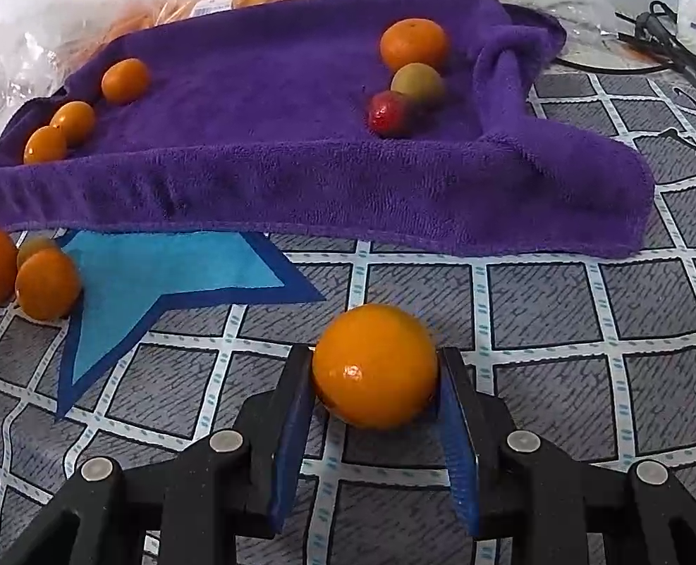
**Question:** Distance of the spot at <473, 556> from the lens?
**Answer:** 9.3 cm

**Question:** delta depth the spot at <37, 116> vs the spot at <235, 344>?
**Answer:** 10.2 cm

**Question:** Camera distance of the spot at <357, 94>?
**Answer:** 22.9 cm

